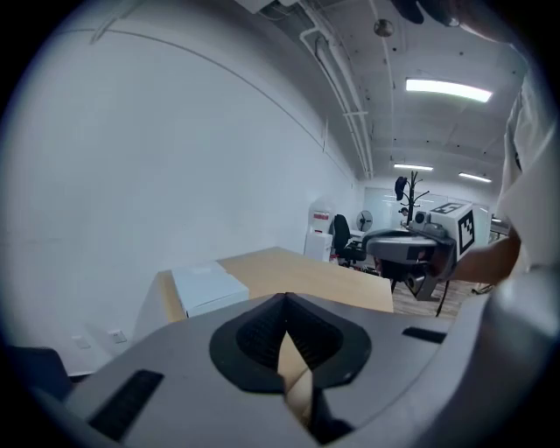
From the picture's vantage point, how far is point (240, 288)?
1.575 ft

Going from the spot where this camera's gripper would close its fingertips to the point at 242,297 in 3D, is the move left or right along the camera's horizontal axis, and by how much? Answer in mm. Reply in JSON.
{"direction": "left", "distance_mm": 166}

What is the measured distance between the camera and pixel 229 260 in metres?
0.861

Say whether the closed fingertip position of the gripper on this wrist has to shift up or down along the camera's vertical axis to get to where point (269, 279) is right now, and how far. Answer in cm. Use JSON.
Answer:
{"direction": "down", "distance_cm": 24.6}

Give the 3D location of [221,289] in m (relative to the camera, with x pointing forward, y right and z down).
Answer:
(0.452, -0.237, 0.252)

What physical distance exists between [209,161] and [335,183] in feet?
7.779

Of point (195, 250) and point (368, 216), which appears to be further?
point (368, 216)

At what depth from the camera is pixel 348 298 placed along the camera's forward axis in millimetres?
527

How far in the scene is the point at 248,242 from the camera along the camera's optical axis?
3.415 ft

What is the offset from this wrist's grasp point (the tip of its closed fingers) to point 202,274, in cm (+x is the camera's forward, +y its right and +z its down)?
(41.9, -37.9, 17.7)

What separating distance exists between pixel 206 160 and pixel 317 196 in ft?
5.112

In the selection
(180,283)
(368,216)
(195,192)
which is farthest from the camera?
(368,216)

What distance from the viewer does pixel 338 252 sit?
2.581m

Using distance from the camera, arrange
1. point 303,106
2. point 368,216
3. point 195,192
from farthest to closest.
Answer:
1. point 368,216
2. point 303,106
3. point 195,192

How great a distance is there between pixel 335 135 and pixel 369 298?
2808 millimetres

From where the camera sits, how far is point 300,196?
154.5cm

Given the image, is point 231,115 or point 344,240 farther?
point 344,240

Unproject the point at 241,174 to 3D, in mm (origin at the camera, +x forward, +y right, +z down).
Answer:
(896, -298, -364)

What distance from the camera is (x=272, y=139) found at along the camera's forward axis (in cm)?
105.8

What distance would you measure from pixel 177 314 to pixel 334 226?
8.222 feet

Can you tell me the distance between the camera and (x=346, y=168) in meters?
3.046

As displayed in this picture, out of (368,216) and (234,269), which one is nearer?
(234,269)

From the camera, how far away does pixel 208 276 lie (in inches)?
20.68

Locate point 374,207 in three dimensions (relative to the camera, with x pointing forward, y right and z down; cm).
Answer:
(431.5, 344.9, -62.8)

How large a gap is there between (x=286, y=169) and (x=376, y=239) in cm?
126.0

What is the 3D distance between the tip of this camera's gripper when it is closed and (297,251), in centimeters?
162.3

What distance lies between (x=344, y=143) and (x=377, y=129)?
1400 mm
